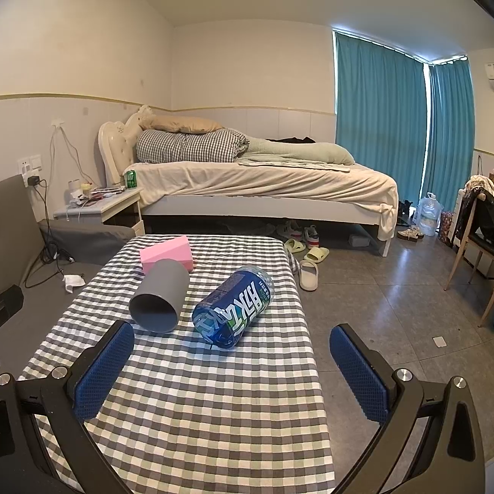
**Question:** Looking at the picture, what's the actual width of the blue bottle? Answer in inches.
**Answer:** ~2.3 inches

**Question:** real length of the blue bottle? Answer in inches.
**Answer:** ~4.8 inches

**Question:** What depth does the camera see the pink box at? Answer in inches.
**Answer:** ~16.6 inches

